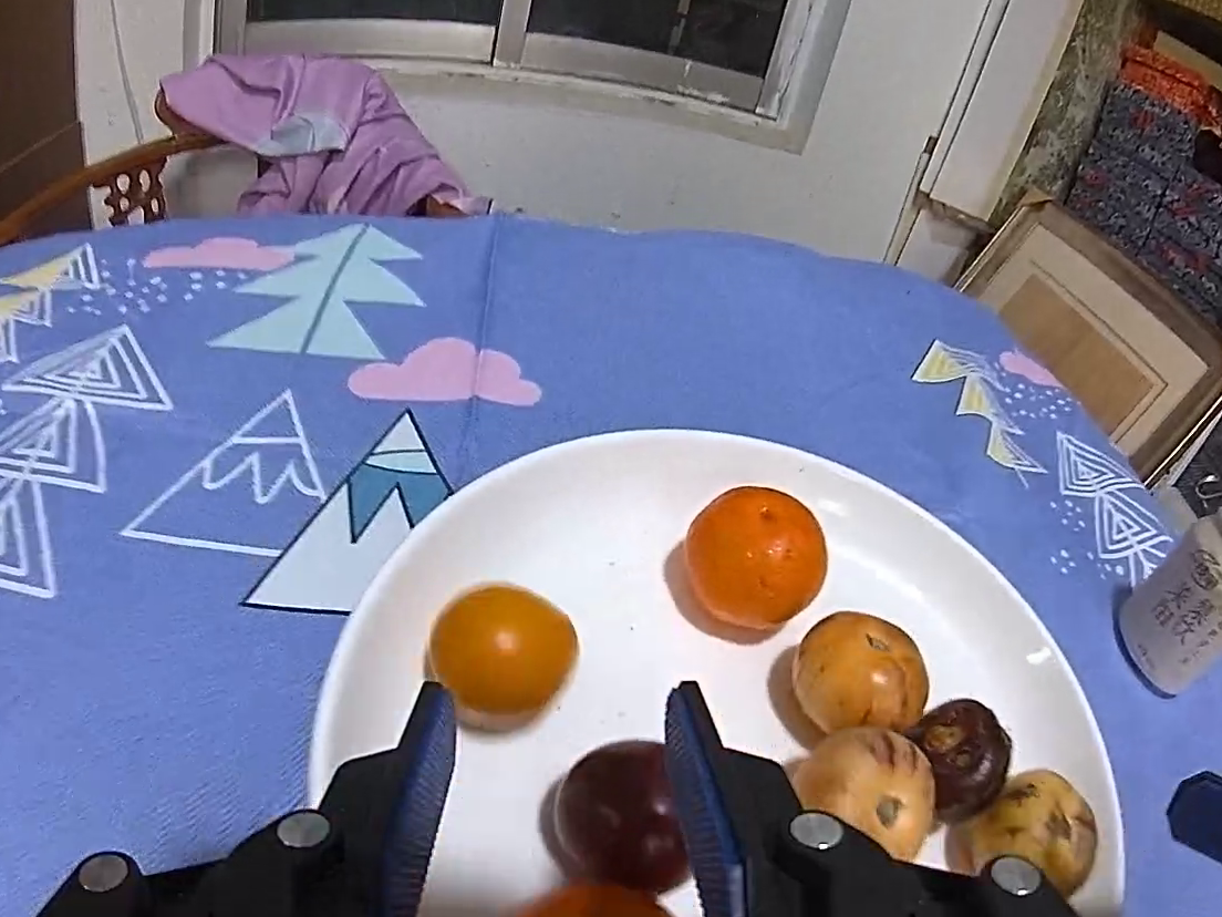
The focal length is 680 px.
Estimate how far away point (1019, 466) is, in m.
0.36
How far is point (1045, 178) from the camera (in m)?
1.09
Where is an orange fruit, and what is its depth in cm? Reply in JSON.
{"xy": [756, 547], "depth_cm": 20.3}
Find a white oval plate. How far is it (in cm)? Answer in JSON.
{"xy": [583, 522], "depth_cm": 22.9}
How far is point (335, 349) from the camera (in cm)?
30.4
